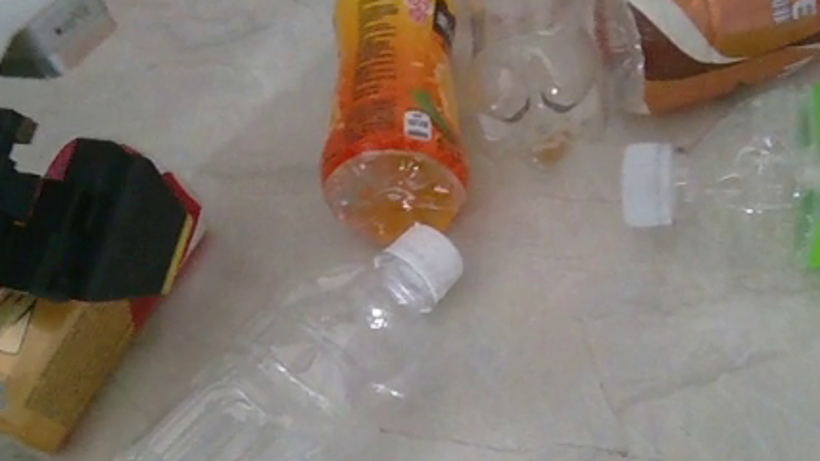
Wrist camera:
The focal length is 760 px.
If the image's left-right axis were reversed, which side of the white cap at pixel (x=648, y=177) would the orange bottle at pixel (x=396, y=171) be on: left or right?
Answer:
Right
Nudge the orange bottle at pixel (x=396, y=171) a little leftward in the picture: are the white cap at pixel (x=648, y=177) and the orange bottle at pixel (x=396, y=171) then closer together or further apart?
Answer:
Further apart
